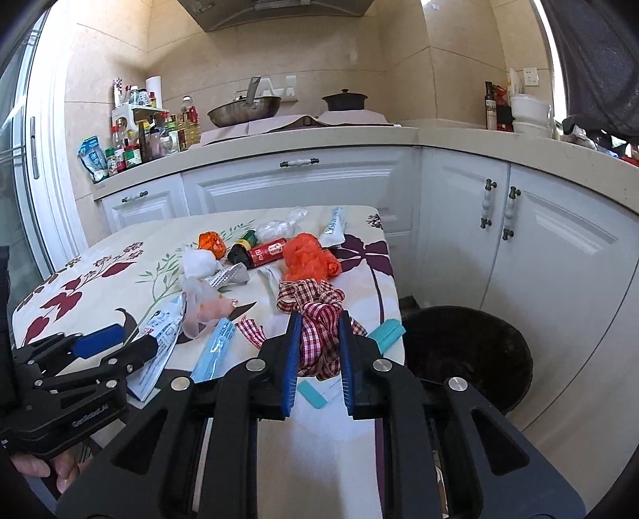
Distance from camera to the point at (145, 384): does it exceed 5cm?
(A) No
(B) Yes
B
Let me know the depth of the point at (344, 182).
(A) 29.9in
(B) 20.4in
A
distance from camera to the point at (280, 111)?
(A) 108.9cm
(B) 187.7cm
A
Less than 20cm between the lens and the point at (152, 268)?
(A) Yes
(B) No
B
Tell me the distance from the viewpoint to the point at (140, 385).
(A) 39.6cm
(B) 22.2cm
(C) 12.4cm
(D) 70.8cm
C
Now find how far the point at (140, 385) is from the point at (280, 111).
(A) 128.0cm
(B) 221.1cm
A
